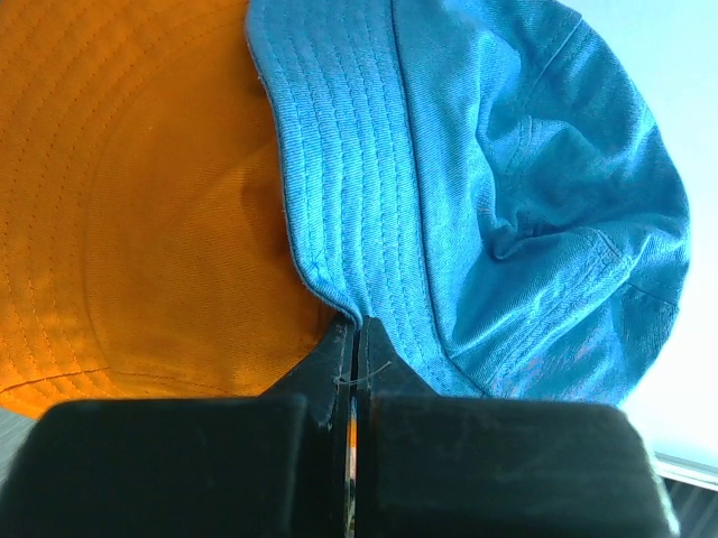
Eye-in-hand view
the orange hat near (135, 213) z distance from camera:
14.1 cm
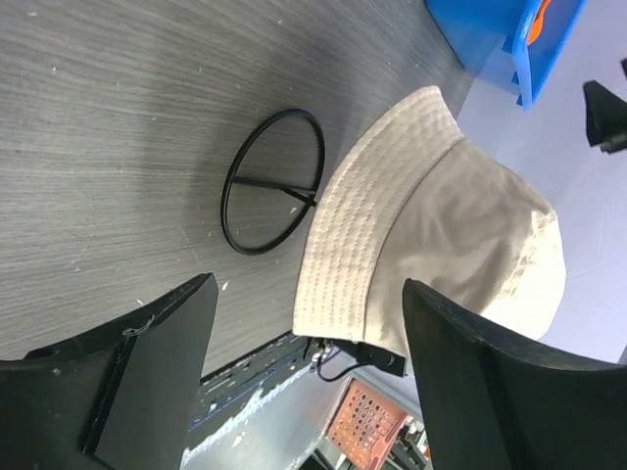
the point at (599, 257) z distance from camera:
73.6 cm
